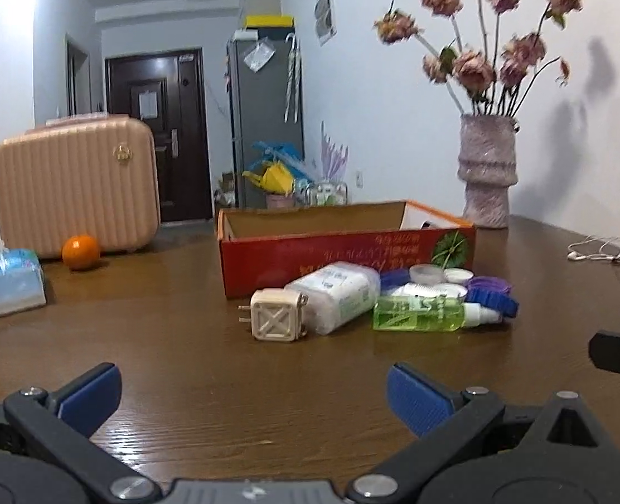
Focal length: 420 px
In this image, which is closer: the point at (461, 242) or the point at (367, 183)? the point at (461, 242)
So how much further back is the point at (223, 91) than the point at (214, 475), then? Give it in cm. roughly 439.3 centimeters
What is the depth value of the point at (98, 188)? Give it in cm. roughly 63.7 centimeters
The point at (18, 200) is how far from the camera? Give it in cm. roughly 59.4 centimeters
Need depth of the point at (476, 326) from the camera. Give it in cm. roughly 39.4 centimeters
